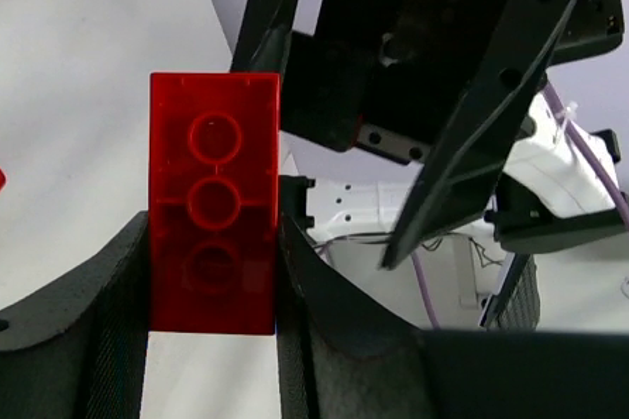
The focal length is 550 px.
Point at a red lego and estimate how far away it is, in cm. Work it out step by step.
Pixel: (215, 123)
Opposite edges: (214, 74), (214, 332)
Apparent size = 332 - 74 = 258 px
True size ≈ 6.1 cm
Distance from the camera = focal length × true size / apparent size = 550 × 6.1 / 258 = 13.0 cm
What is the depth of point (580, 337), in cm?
3.4
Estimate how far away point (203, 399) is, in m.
0.679
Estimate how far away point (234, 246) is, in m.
0.129
